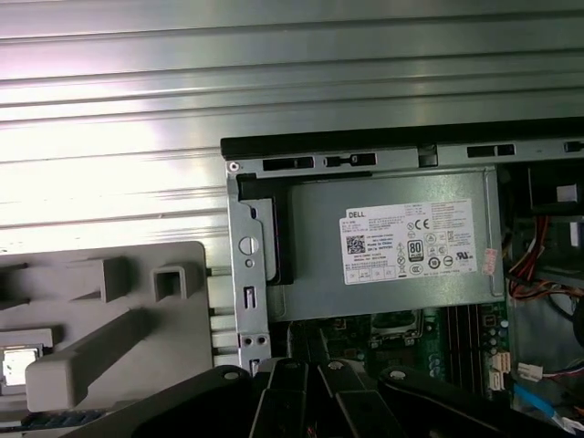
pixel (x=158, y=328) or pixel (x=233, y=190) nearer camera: pixel (x=233, y=190)
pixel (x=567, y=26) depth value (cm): 36.6
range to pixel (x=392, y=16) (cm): 36.1
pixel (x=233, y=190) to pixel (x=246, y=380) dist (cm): 10.5
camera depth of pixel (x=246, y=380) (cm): 10.6
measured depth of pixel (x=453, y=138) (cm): 19.5
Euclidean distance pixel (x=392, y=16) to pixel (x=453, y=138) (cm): 23.3
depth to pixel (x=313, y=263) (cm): 20.3
